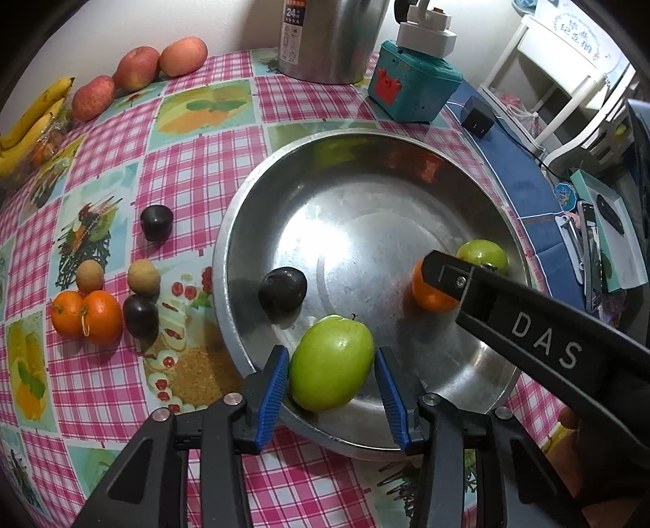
1. To slide the green fruit at [483, 253] away from the dark plum, which way should I push it, right or left, from the camera's view?
right
2. Suppose a caption reads 'the green fruit at [483, 253] appears on the right side of the dark plum'. Is the caption correct?
yes
